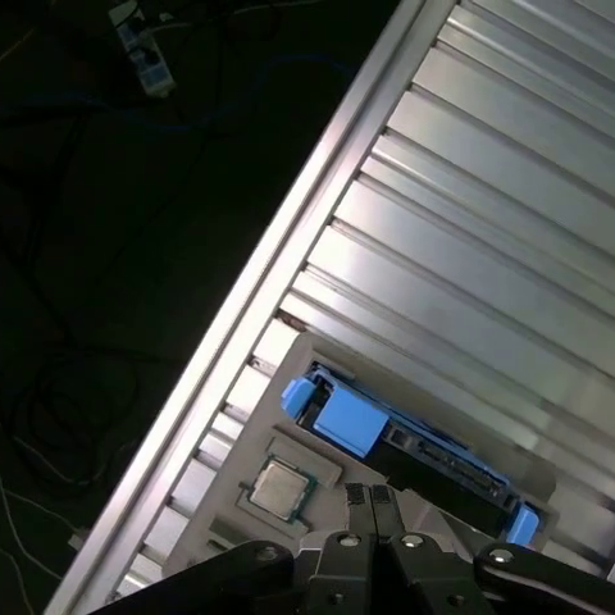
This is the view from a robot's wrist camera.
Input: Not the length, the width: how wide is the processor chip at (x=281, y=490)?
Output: 0.035m
